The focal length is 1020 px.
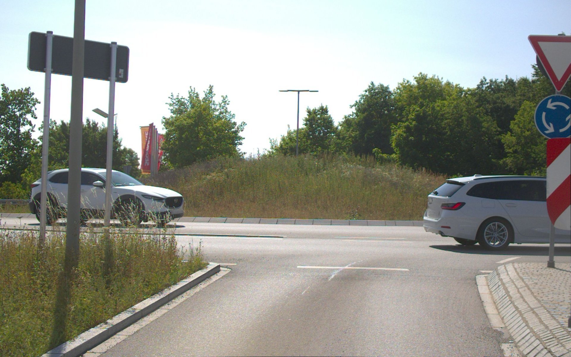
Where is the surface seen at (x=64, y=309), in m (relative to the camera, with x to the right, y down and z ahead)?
(-1.80, 1.09, 8.35)

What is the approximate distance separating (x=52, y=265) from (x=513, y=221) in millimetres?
10755

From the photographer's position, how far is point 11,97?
74787 mm

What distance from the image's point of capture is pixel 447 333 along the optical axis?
9316 mm

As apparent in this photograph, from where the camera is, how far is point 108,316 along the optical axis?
904 cm

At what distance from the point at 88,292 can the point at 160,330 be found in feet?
2.38

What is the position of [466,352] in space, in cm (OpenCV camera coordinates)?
(151, 146, 842)

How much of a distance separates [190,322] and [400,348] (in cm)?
215

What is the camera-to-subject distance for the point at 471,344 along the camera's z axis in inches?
342

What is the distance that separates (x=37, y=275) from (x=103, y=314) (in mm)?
2350

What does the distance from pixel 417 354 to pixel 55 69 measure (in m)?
7.00

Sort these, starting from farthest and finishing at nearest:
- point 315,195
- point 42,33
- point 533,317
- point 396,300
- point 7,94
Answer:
1. point 7,94
2. point 315,195
3. point 42,33
4. point 396,300
5. point 533,317

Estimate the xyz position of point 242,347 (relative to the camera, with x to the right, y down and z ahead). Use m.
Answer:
(-0.34, 1.41, 8.37)

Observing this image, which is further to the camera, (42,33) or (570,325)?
(42,33)

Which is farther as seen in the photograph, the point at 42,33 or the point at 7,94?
the point at 7,94

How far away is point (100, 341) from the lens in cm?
825

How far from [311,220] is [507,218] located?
10.5m

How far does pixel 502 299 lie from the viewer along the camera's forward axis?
1184 cm

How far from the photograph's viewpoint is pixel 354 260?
16368 mm

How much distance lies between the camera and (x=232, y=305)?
428 inches

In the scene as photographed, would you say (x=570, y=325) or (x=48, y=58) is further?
(x=48, y=58)

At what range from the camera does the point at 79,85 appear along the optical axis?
39.9 feet

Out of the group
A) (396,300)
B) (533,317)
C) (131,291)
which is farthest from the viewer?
(396,300)
